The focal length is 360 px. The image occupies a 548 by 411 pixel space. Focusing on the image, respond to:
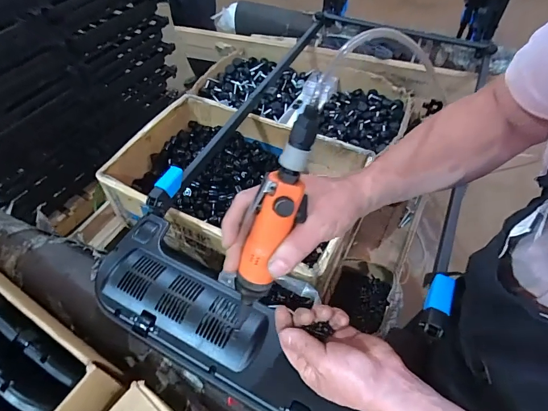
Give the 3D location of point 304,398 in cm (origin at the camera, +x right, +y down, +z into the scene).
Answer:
(3.6, 23.7, 47.1)

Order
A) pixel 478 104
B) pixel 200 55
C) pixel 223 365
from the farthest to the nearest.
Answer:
pixel 200 55 → pixel 223 365 → pixel 478 104

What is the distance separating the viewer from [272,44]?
117.9 centimetres

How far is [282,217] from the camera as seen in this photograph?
13.38 inches

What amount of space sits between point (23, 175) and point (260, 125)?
1.400 m

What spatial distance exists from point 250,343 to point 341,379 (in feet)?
0.482

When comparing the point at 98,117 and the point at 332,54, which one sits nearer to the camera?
the point at 332,54

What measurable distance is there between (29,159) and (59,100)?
34.1 cm

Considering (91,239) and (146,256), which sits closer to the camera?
(146,256)

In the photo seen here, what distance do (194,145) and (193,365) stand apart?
0.616 metres

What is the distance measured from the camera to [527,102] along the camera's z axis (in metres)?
0.373

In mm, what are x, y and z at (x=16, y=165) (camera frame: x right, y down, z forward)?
(-1215, -192, 1636)

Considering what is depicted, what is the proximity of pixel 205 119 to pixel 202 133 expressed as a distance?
0.041 m

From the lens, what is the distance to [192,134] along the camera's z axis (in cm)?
100.4

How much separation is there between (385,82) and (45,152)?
1.567 meters

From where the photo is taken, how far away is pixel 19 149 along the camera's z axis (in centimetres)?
160.9

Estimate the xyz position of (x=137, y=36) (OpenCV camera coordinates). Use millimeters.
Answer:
(-739, -920, 1865)

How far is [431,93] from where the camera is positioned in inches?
44.10

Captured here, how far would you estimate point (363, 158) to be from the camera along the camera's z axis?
32.00 inches

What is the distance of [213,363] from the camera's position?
0.485 meters

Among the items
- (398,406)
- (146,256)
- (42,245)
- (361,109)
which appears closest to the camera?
(398,406)

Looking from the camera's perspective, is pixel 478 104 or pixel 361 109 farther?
pixel 361 109

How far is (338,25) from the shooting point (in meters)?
1.129
